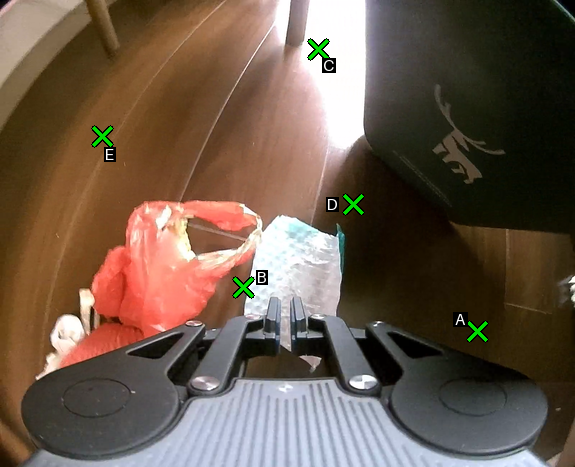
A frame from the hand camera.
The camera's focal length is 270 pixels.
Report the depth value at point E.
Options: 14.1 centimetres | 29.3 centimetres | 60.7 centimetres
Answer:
29.3 centimetres
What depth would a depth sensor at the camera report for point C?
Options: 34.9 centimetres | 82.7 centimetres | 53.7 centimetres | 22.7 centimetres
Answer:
34.9 centimetres
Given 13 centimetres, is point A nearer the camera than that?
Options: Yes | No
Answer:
No
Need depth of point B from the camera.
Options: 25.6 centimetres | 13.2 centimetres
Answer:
25.6 centimetres
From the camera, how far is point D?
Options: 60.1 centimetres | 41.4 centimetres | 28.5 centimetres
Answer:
28.5 centimetres
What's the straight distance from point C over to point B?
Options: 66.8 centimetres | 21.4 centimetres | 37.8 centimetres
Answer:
37.8 centimetres
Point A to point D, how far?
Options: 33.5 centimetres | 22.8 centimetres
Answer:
22.8 centimetres
